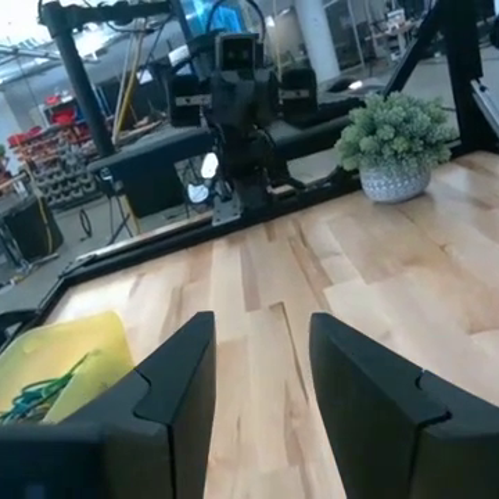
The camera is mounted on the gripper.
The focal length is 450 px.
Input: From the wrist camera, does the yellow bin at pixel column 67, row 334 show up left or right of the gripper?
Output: left
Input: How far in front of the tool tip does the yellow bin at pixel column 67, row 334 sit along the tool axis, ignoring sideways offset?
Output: 25.9 cm in the pointing direction.
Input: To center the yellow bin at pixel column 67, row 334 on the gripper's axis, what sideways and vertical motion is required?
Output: Move 15.2 cm left and 15.2 cm down.
